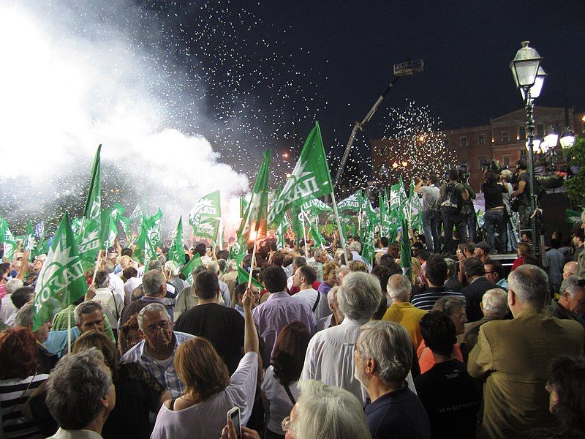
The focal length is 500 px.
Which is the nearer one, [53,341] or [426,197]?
[53,341]

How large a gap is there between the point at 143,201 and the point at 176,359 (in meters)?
13.8

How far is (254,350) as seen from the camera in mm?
4230

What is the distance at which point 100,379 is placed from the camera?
9.96ft

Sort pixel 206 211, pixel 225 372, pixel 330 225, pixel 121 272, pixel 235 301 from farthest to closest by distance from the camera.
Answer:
pixel 330 225, pixel 206 211, pixel 121 272, pixel 235 301, pixel 225 372

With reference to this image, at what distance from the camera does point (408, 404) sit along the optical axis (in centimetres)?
287

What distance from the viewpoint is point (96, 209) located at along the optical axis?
660 centimetres

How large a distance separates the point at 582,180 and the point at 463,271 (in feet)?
32.5

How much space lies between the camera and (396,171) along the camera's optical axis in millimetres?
76438

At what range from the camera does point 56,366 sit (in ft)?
10.6

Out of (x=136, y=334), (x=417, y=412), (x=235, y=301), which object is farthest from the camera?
(x=235, y=301)

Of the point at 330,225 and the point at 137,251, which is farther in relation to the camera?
the point at 330,225

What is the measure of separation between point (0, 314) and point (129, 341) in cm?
384

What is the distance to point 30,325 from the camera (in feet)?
17.7

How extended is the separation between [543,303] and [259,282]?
204 inches

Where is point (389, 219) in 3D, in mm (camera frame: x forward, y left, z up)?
(17234, -3364, -13)

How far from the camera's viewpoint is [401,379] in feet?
9.65

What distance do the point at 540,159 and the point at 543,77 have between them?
15.4 m

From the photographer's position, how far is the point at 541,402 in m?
3.56

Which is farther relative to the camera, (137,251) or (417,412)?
(137,251)

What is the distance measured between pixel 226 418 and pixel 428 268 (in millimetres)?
3329

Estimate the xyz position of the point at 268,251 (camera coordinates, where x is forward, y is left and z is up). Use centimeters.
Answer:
(1399, 67, -90)

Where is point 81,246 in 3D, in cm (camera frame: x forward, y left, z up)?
(677, 288, -37)
